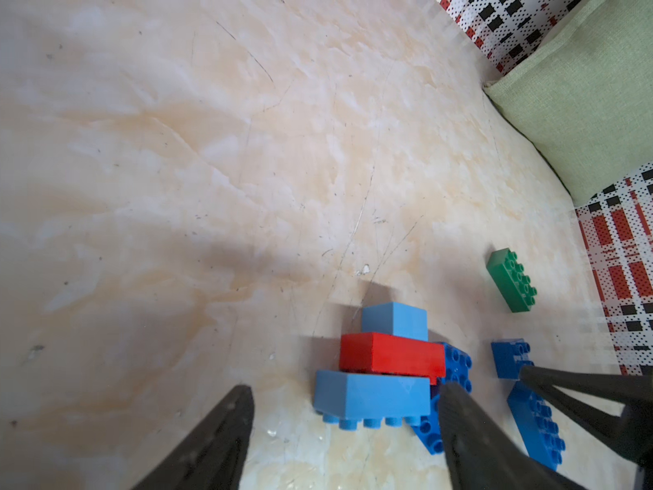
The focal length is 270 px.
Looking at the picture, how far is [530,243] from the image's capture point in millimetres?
391

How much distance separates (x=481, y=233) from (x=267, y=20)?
29.3 cm

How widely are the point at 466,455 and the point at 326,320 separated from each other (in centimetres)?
11.0

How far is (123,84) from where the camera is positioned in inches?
5.84

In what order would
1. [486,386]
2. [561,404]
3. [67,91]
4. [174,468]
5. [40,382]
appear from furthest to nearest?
[486,386], [561,404], [67,91], [40,382], [174,468]

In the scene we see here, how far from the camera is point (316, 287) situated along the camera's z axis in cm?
17.8

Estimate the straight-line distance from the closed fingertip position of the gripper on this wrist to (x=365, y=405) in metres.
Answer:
0.053

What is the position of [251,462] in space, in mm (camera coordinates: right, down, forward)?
(-35, 97, 135)

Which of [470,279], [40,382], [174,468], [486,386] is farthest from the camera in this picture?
[470,279]

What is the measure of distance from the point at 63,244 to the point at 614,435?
334mm

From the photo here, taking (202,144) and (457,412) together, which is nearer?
(457,412)

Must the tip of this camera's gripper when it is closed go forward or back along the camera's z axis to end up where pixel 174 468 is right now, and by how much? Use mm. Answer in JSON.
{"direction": "back", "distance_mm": 32}

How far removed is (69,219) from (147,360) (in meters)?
0.064

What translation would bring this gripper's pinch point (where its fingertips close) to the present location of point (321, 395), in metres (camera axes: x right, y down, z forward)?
(-0.009, 0.028, 0.057)

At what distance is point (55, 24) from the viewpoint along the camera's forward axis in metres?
0.139

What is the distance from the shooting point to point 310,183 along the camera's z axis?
0.650 ft

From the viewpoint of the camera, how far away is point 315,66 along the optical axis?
0.233 meters

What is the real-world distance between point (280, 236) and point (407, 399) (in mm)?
116

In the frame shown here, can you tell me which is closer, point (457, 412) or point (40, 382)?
point (457, 412)

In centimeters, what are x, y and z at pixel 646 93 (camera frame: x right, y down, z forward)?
(48.9, -21.6, 38.4)

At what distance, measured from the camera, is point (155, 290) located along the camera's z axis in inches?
5.22

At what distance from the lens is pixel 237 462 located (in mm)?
87

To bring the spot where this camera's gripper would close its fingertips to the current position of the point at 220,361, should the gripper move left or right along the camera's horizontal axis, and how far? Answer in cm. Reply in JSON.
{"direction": "left", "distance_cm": 5.8}

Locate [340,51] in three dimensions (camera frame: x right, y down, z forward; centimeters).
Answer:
(1.4, -17.1, 25.7)

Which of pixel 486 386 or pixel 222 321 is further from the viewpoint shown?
pixel 486 386

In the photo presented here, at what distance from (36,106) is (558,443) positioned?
434 millimetres

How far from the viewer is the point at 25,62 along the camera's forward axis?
0.424 ft
